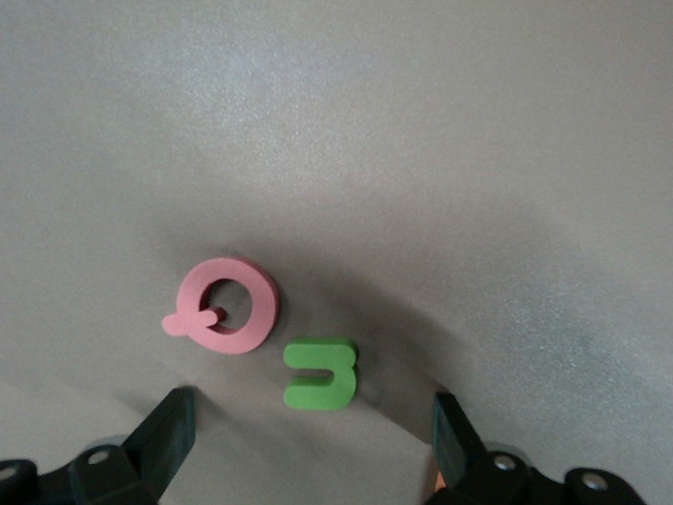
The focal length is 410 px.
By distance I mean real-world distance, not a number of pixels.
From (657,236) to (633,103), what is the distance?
44 millimetres

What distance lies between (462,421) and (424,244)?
0.06 meters

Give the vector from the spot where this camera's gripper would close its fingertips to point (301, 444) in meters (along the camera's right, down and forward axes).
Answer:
(-0.004, 0.006, -0.016)

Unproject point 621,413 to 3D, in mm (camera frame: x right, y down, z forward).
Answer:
(100, 56, 143)

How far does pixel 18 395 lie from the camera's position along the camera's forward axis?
14.9 centimetres

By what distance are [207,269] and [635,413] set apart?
0.16m

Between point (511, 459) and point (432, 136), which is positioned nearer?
point (511, 459)

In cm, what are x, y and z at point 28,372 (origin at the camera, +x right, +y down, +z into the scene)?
(-11.4, 4.2, 14.8)

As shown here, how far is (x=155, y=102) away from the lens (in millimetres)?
133

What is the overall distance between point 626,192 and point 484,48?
0.216 ft

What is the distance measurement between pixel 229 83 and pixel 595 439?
17.6cm

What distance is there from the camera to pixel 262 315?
0.440 feet

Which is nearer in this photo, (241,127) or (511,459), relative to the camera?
(511,459)

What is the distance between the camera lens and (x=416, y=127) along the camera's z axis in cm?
13.2

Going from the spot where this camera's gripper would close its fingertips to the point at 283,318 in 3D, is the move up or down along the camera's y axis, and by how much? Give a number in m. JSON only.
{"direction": "up", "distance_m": 0.041}

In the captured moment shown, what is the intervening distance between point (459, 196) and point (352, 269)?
4.3 cm

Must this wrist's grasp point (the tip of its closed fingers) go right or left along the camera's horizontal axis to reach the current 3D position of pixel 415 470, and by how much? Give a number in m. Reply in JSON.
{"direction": "right", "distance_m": 0.038}

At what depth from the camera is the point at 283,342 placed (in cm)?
14.3

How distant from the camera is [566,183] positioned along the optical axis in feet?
0.44

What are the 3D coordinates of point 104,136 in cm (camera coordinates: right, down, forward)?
(-7.9, -4.0, 13.5)

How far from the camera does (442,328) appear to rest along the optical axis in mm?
141

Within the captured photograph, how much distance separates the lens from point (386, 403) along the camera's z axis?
145 mm

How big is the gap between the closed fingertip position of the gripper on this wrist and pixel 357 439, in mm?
24

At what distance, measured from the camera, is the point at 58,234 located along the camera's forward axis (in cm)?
14.0
